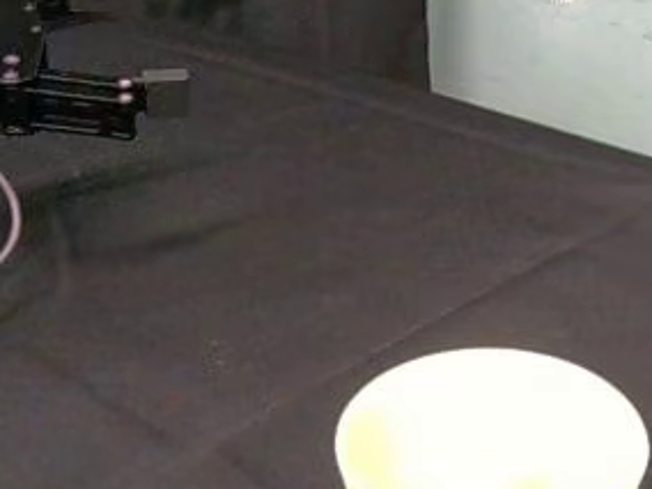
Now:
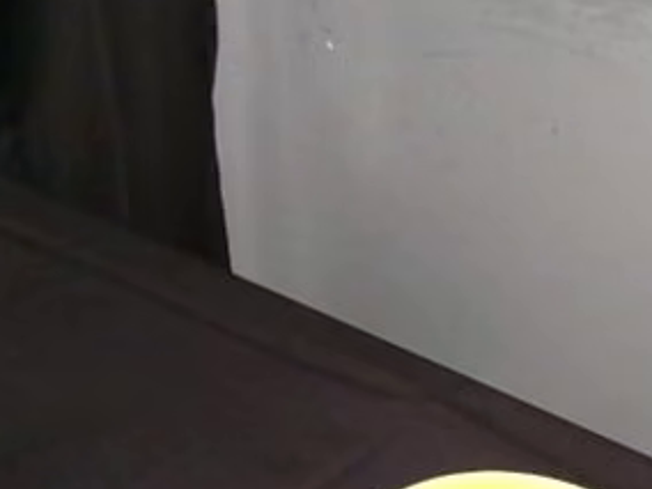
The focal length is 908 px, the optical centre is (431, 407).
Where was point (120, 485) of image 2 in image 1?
[399, 233]
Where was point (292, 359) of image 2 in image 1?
[534, 157]
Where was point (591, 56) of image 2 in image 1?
out of view
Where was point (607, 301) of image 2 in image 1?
out of view
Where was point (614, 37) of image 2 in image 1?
out of view
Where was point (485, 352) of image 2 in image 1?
out of view
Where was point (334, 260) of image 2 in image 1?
hidden
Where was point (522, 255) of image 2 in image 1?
out of view
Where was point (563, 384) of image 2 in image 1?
out of view
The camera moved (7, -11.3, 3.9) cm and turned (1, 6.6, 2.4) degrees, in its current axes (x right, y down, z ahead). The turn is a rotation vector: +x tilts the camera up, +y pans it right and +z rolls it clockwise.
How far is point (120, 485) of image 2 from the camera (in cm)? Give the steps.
Same point in image 1: (399, 233)
Lens distortion: small
Corrected for the turn = (399, 233) rotated by (-1, -6.6, -2.4) degrees = (287, 251)
Shift in y = 251 − 485 = -234 px
Pixels from centre = 251 − 407 = -156 px
Depth = (focal length × move down − pixels from centre × move ahead) / shift = (908 × (-11.3) − (-156) × 3.9) / (-234) = (-10260.4 − (-608.4)) / (-234) = -9652 / (-234) = 41.2 cm
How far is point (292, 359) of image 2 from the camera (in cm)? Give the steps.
Same point in image 1: (534, 157)
Lens distortion: small
Corrected for the turn = (534, 157) rotated by (-1, -6.6, -2.4) degrees = (419, 173)
Shift in y = 173 − 359 = -186 px
Pixels from centre = 173 − 407 = -234 px
Depth = (focal length × move down − pixels from centre × move ahead) / shift = (908 × (-11.3) − (-234) × 3.9) / (-186) = (-10260.4 − (-912.6)) / (-186) = -9347.8 / (-186) = 50.3 cm
